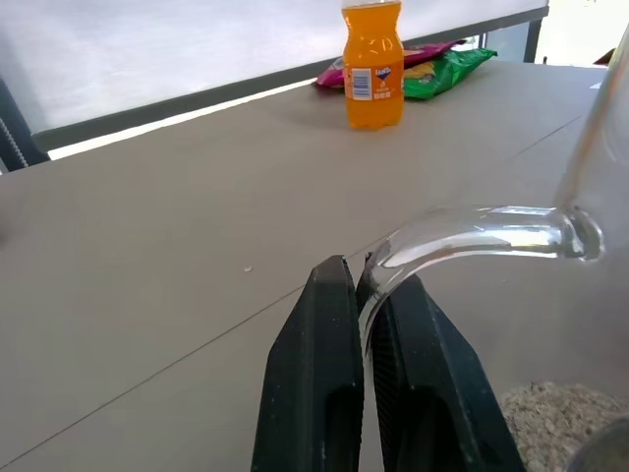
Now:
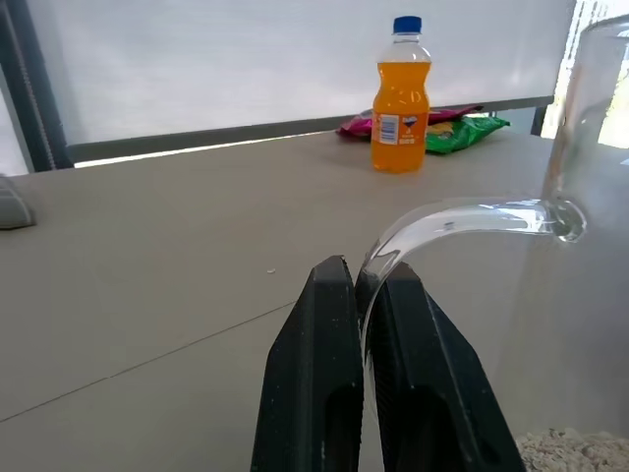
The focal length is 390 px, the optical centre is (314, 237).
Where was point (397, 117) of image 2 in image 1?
[369, 70]
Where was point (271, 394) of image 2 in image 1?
on the gripper
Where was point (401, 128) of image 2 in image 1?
[375, 81]
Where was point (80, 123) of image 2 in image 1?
[39, 107]
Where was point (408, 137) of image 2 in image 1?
[383, 90]
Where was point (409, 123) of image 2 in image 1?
[382, 75]
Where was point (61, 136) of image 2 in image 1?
[23, 124]
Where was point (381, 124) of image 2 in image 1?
[353, 79]
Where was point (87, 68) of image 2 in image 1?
[34, 46]
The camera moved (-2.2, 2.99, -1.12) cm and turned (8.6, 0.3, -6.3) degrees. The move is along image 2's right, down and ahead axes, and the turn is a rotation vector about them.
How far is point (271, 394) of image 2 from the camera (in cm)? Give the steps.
Same point in image 1: it moves with the camera, so can't triangulate
Depth by eye ≈ 6.0 cm
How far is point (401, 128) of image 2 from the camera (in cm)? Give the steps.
Same point in image 1: (375, 81)
Lens distortion: small
Corrected for the turn = (375, 81) rotated by (-8.6, -0.3, 6.3) degrees = (383, 153)
Shift in y = 153 − 128 = 25 px
Pixels from centre = 153 − 237 = -84 px
Depth = (focal length × move down − pixels from centre × move ahead) / shift = (390 × 2.99 − (-84) × (-1.12)) / 25 = (1166.1 − 94.08) / 25 = 1072.02 / 25 = 42.9 cm
